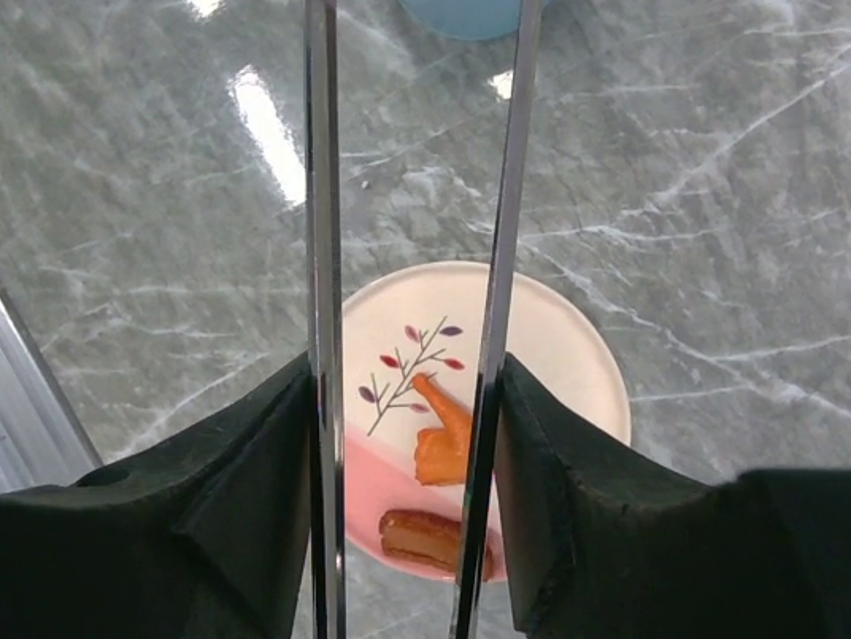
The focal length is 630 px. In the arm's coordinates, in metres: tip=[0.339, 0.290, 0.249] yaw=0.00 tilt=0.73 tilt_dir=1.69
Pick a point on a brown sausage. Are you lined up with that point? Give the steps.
Brown sausage: pixel (421, 538)
Spot straight below the gripper: (464, 256)
Offset right in the image ≈ -0.024 m
Offset up in the image ≈ -0.177 m
Image right, in the arm's axes = (cos(yaw), sin(yaw)) = (cos(0.00), sin(0.00)) = (1.000, 0.000)
Image up, in the arm's axes = (-sin(yaw), cos(yaw)) = (0.000, 1.000)
Move = offset right · image right + offset up · image up = -0.024 · (1.000, 0.000) + (-0.177) · (0.000, 1.000) = (-0.024, -0.177) m
New position = tip + move = (0.339, 0.290) + (-0.024, -0.177) = (0.315, 0.113) m
Distance to move = √((-0.024)² + (-0.177)²) = 0.179 m
Lined up (within 0.02 m)? 0.179 ≥ 0.02, so no
